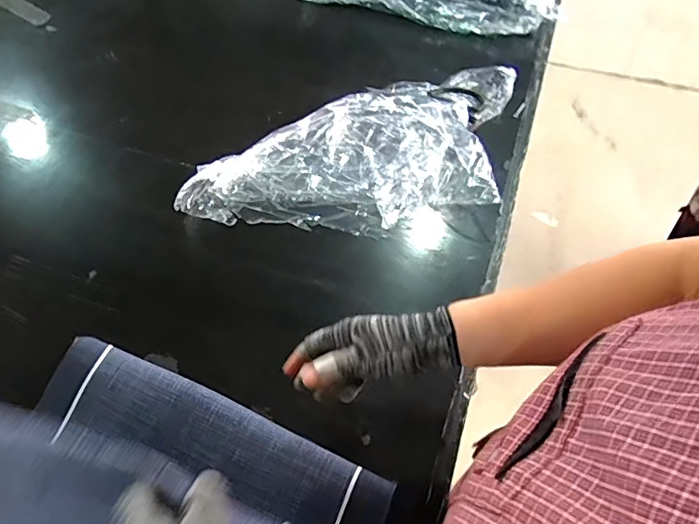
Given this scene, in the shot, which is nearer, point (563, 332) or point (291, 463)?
point (563, 332)

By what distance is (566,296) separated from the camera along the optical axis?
43.5 cm

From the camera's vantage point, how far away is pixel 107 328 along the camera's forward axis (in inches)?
25.84

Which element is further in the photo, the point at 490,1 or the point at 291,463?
the point at 490,1

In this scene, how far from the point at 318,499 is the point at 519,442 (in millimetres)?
271

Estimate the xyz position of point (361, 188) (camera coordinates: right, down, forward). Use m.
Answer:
(0.018, -0.116, 0.782)

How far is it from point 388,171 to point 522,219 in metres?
1.049

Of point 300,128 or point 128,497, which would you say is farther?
point 300,128

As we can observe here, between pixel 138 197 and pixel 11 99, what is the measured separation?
0.351m

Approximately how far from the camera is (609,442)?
0.273m

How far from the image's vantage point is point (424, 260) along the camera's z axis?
735 mm

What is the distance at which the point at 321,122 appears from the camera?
82.6 cm

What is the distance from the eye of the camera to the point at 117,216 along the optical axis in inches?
29.63

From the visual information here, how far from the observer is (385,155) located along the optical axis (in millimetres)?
799

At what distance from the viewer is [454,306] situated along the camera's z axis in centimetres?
48.7

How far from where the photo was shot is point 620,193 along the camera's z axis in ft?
5.696

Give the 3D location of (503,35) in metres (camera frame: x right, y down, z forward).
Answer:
(0.295, -0.435, 0.968)

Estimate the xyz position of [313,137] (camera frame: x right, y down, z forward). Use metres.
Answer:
(-0.061, -0.207, 0.819)

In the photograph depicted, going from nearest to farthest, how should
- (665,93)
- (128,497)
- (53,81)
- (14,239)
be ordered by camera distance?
1. (128,497)
2. (14,239)
3. (53,81)
4. (665,93)

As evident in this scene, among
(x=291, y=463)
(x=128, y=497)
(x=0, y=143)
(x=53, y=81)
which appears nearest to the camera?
(x=128, y=497)

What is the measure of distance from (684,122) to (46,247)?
1.980m

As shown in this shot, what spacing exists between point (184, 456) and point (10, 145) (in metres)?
0.617

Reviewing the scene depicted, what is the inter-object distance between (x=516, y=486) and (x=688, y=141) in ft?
6.132
